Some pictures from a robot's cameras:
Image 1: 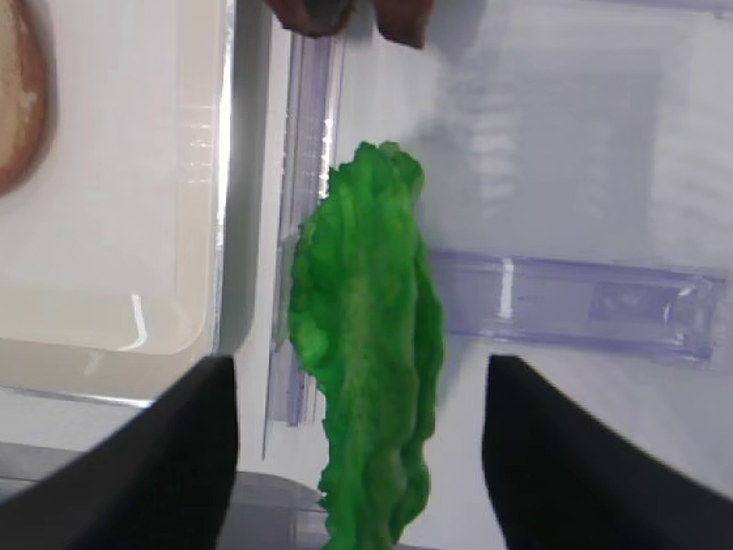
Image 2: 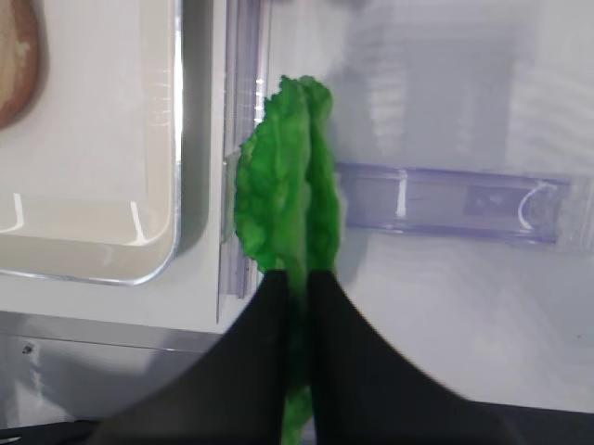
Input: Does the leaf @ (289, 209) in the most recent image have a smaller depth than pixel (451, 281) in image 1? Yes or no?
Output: Yes
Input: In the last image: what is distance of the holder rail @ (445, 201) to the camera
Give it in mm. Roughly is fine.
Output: 230
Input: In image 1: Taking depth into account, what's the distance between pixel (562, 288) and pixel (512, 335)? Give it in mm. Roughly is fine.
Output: 26
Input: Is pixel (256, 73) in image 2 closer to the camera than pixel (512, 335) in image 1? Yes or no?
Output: Yes
